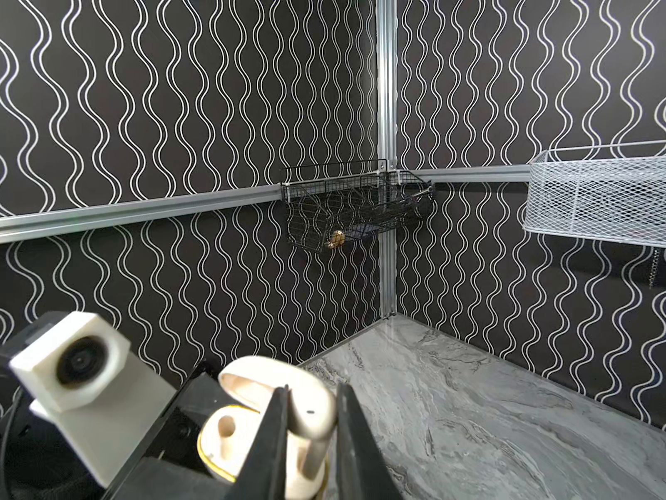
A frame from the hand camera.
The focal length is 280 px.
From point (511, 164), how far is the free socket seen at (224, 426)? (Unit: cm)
69.2
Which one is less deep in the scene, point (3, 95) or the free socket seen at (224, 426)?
free socket seen at (224, 426)
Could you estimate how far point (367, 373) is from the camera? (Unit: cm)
63.9
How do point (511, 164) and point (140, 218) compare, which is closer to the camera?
point (140, 218)
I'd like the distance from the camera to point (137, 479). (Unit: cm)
12.2
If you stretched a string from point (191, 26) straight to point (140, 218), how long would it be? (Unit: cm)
31.4
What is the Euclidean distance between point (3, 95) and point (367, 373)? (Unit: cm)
74.0
